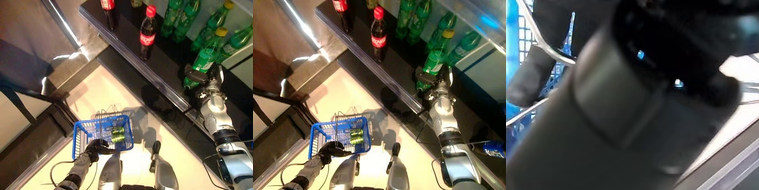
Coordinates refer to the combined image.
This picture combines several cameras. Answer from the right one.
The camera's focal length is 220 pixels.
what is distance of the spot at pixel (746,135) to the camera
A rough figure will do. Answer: 64 cm.
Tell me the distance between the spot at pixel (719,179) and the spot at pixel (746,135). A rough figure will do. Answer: 18 cm.
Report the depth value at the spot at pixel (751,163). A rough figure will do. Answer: 54 cm.
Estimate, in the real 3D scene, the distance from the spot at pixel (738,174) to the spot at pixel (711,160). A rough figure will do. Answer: 10 cm.
